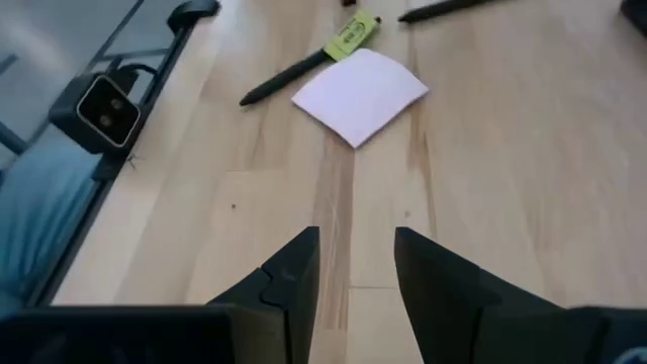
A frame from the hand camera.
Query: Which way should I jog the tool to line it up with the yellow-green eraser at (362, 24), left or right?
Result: right
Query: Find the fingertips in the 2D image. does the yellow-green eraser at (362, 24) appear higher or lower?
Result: higher
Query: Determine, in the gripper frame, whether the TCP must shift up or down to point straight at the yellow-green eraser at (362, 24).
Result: up
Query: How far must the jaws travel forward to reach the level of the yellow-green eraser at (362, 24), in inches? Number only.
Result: 8.2
